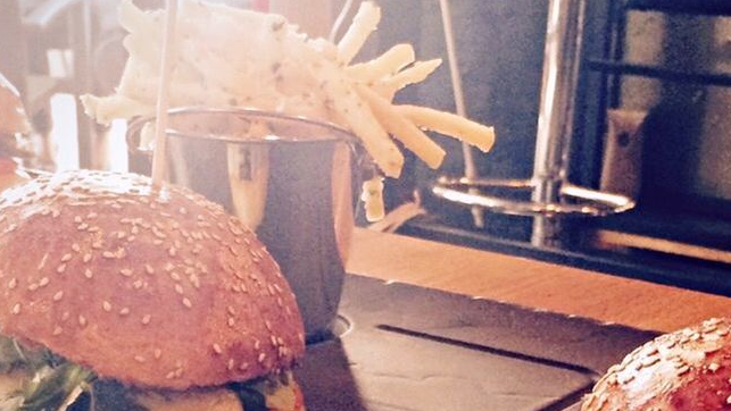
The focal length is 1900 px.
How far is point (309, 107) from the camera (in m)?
0.631
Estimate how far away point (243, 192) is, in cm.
61.8
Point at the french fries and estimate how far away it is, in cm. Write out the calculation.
Location: (287, 80)
Opposite edges: (126, 45), (492, 129)
Span in pixels = √((492 − 126)² + (129 − 45)²) = 376 px
Actual span ≈ 12.5 cm
Distance = focal length × actual span ÷ span in pixels = 1900 × 12.5 ÷ 376 = 63.2 cm
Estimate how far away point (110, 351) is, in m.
0.483
